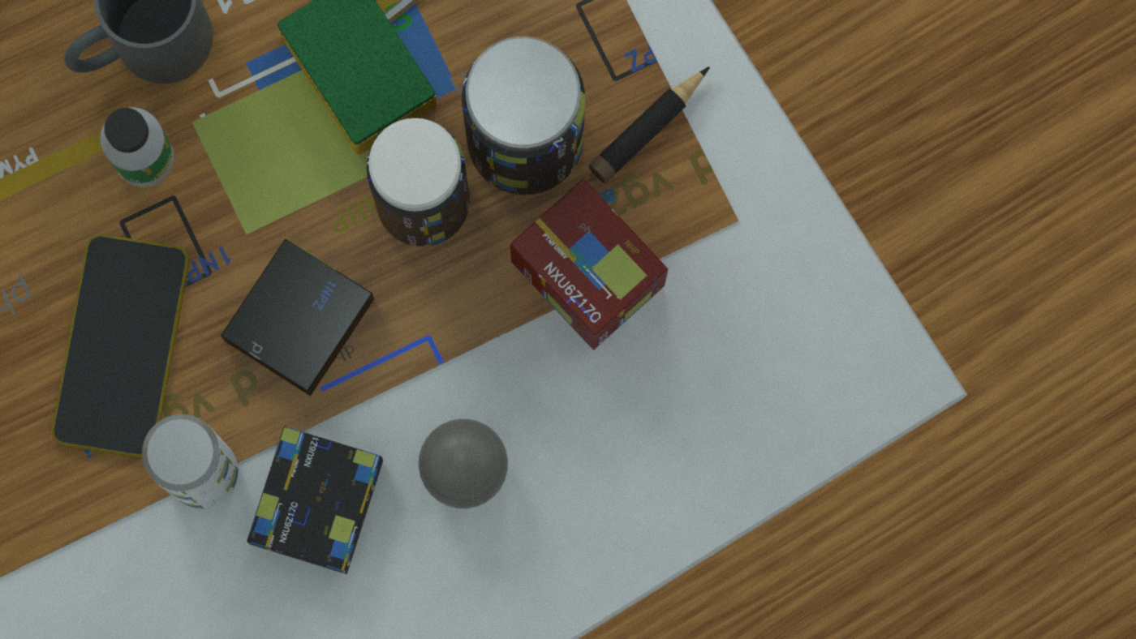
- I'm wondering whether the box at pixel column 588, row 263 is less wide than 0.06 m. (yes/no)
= no
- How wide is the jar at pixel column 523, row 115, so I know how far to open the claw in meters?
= 0.08
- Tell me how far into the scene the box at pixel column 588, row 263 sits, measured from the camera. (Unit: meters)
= 2.14
